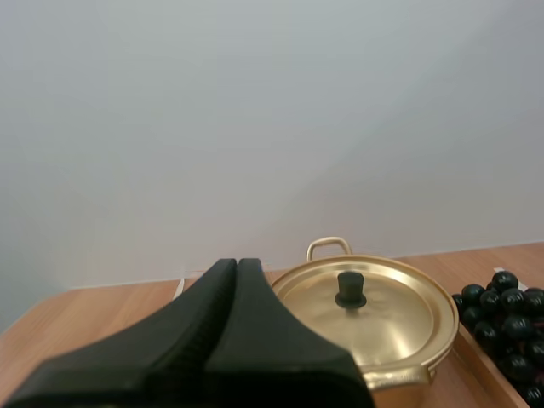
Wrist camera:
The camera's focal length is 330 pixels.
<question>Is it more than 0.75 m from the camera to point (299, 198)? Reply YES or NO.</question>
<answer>NO.</answer>
